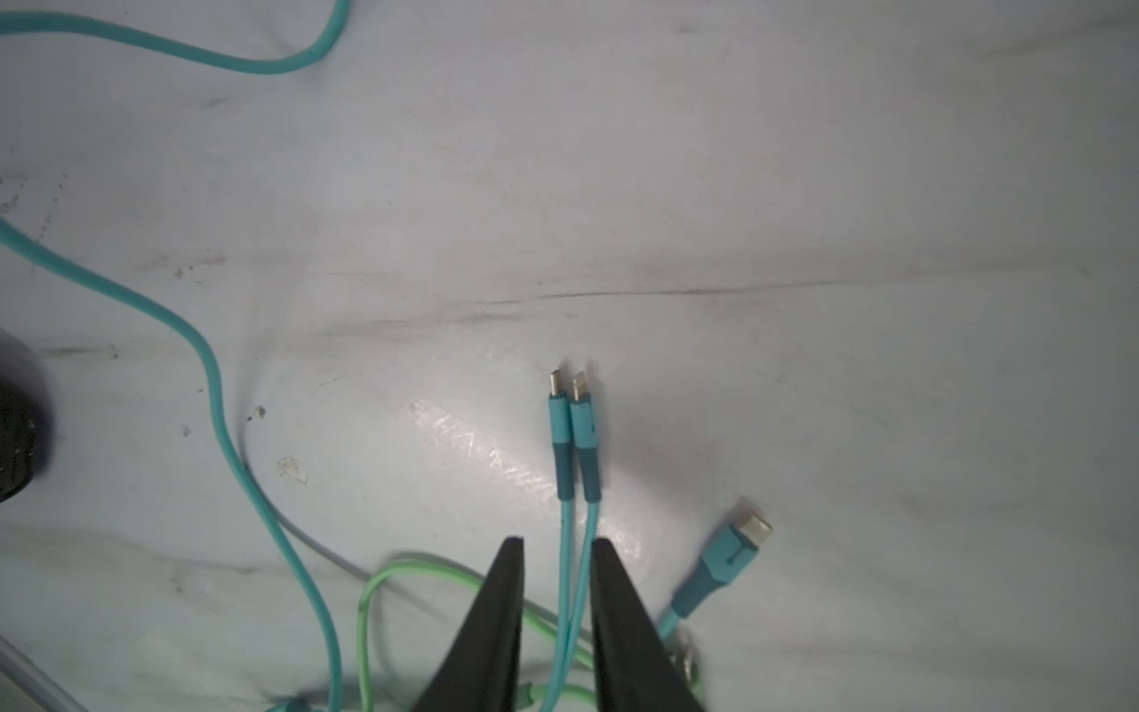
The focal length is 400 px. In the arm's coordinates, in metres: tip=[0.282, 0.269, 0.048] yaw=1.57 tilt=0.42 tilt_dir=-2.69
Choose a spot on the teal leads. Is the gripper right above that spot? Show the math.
Teal leads: pixel (584, 424)
Spot straight below the gripper: (579, 499)
Offset right in the image ≈ 0.002 m
Offset up in the image ≈ 0.024 m
Image right, in the arm's axes = (cos(yaw), sin(yaw)) = (cos(1.57), sin(1.57)) = (0.001, 1.000)
Image up, in the arm's axes = (-sin(yaw), cos(yaw)) = (-1.000, 0.001)
Move = offset right × image right + offset up × image up = 0.002 × (0.001, 1.000) + 0.024 × (-1.000, 0.001) = (-0.024, 0.002) m
Target = tip + move = (0.282, 0.269) + (-0.024, 0.002) = (0.258, 0.271) m
Distance to move = √((-0.024)² + 0.002²) = 0.024 m
Lined up (within 0.02 m)? 0.024 ≥ 0.02, so no
